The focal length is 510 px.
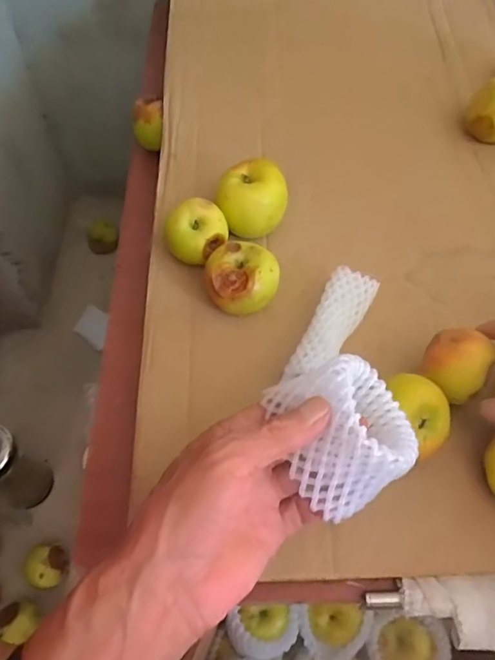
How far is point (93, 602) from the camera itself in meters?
0.233

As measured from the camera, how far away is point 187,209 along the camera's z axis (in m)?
0.416

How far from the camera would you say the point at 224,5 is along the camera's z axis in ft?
2.087

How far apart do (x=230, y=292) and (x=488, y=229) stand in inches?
10.86

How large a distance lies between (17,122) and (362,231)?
2.139 ft

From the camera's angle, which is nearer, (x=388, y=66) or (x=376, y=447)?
(x=376, y=447)

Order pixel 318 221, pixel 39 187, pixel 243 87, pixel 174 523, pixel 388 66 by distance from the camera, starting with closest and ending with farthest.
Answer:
1. pixel 174 523
2. pixel 318 221
3. pixel 243 87
4. pixel 388 66
5. pixel 39 187

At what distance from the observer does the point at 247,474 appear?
255 millimetres

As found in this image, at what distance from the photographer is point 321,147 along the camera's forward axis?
1.809ft

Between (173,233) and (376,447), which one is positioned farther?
(173,233)

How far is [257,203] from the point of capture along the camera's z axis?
1.432 feet

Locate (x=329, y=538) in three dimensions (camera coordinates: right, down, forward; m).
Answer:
(0.055, 0.140, 0.345)

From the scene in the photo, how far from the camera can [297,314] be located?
440 millimetres

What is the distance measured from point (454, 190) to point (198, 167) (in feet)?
0.861

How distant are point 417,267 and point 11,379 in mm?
702

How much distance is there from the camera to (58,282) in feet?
3.196

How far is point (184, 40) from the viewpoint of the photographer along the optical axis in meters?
0.591

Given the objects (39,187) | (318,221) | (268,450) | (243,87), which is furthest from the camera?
(39,187)

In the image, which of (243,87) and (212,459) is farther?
(243,87)

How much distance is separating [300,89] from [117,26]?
399mm

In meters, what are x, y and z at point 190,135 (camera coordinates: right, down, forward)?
(-0.057, -0.196, 0.517)

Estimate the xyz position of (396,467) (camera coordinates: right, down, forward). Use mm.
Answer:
(82, 75, 281)
